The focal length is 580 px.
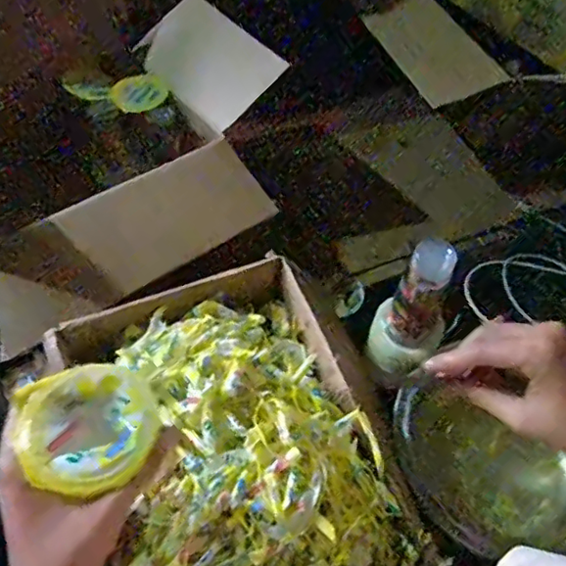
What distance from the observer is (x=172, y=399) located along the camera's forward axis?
1.623 ft

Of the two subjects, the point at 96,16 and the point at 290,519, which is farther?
the point at 96,16

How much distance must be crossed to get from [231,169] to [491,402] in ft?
1.43

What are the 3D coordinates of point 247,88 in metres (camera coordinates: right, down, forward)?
(-0.051, -0.277, 0.829)

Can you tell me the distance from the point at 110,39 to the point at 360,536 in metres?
0.70

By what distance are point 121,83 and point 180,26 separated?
11.6cm

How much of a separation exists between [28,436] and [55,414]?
0.056 ft

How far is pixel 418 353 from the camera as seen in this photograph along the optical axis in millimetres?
605

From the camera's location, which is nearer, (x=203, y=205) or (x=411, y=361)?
(x=411, y=361)

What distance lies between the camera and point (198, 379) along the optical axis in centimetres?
48.2

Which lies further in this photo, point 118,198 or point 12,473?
point 118,198

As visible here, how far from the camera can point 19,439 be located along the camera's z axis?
311 millimetres

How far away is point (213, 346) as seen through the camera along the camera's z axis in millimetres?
546

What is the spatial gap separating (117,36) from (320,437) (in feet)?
2.03

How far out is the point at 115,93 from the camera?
0.76 meters

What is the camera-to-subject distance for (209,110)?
2.788 feet

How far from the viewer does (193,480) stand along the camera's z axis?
454mm

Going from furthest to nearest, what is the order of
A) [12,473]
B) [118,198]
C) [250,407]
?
[118,198], [250,407], [12,473]

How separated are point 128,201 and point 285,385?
30.2 centimetres

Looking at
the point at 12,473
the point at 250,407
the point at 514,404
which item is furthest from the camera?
the point at 250,407

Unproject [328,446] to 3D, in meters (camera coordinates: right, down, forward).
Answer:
(0.038, 0.138, 0.493)

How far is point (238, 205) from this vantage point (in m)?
0.71

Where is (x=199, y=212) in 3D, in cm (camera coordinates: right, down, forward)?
(-10.1, -8.5, 70.5)
